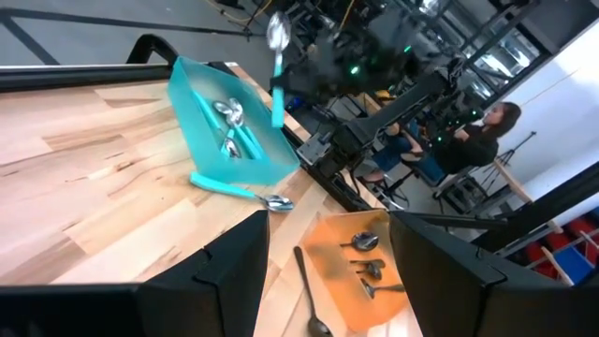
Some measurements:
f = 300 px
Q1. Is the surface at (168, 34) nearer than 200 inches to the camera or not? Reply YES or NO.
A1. YES

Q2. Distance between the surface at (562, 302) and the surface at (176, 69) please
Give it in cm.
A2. approximately 60.2 centimeters

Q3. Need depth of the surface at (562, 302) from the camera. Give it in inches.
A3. approximately 1.7 inches

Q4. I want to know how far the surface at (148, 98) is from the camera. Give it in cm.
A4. approximately 52.2 centimeters

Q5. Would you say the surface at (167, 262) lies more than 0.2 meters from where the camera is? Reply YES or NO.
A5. YES

